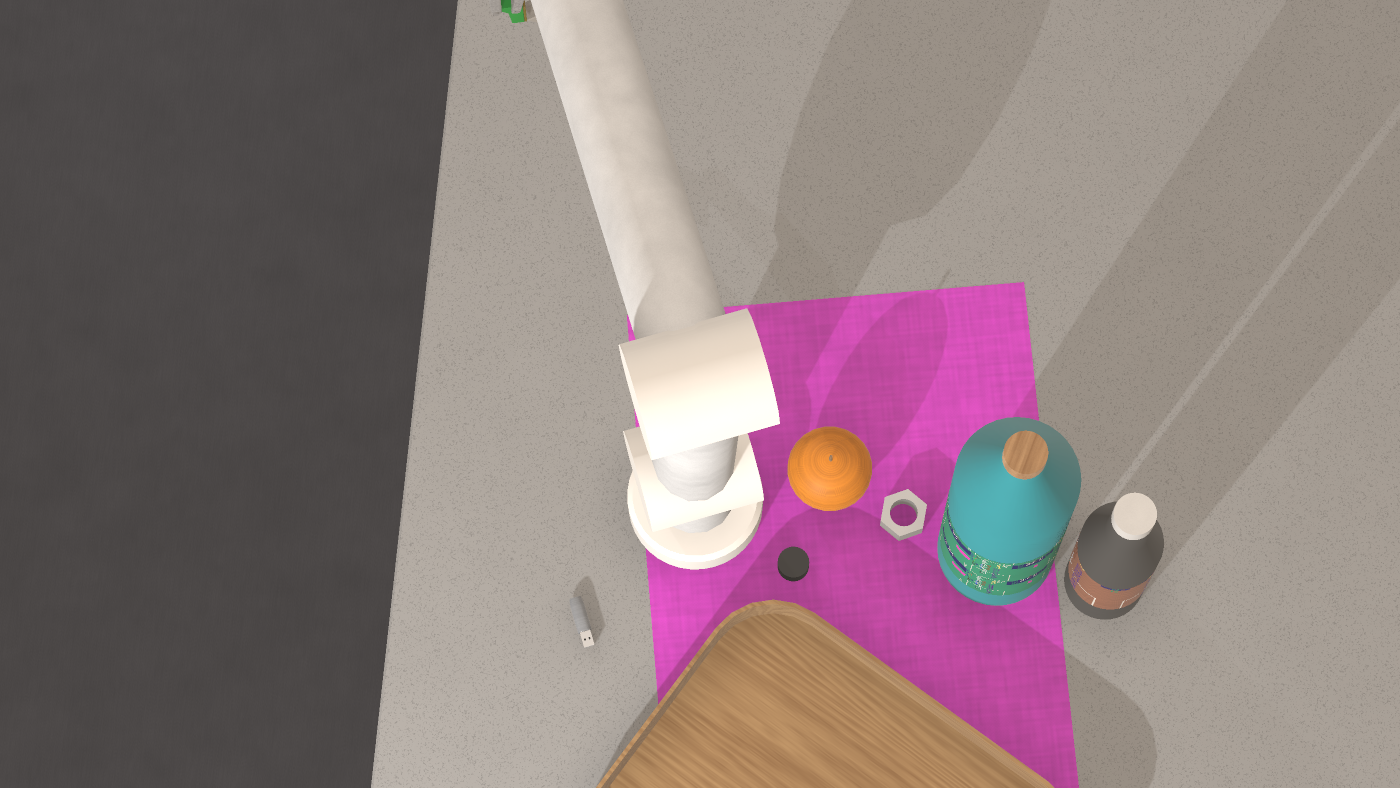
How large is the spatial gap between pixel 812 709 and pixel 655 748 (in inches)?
4.73

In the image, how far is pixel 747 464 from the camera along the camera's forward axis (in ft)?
8.731

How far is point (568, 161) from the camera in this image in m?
2.889

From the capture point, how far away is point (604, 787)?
2744 mm

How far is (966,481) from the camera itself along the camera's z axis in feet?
8.432

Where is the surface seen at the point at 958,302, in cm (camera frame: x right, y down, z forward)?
(19.8, -7.0, 285.7)

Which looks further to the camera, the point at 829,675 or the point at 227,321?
the point at 227,321

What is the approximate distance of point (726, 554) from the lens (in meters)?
2.779

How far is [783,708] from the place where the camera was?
2.778 metres

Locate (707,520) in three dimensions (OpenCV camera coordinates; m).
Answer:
(0.006, 0.093, 2.744)

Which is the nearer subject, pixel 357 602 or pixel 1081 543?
pixel 1081 543

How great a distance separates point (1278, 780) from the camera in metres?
2.764

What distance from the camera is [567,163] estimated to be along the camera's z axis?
2889 mm

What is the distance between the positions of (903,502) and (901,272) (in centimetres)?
18.2

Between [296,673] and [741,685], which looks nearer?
[741,685]

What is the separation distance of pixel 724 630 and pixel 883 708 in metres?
0.132

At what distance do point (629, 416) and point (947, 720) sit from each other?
13.19 inches

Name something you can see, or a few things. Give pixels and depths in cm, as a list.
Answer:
- cap (793,563): 279.3 cm
- bottle (1114,557): 263.7 cm
